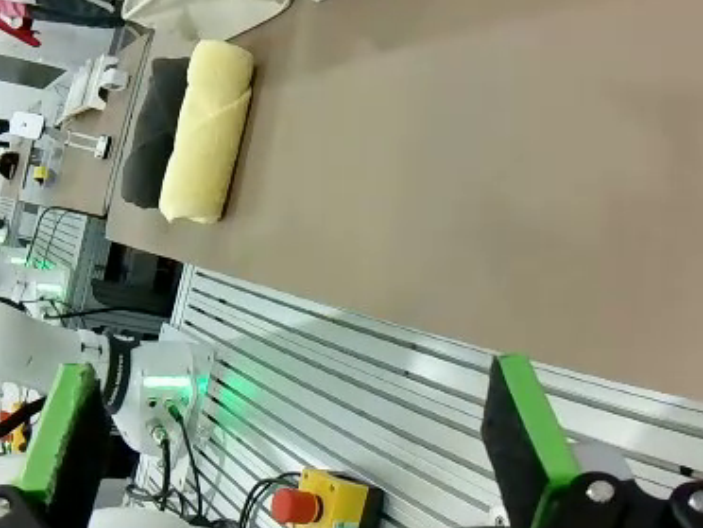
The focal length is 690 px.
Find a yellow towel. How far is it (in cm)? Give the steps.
Position in the image: (199, 169)
Edges: (189, 219), (228, 43)
Apparent size = √((228 - 189)² + (219 - 43)²) = 180 px
Physical size ≈ 21.2 cm
Distance from the camera = focal length × physical size / apparent size = 690 × 21.2 / 180 = 81.3 cm
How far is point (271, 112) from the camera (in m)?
0.766
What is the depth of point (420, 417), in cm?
65.5
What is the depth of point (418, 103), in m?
0.546
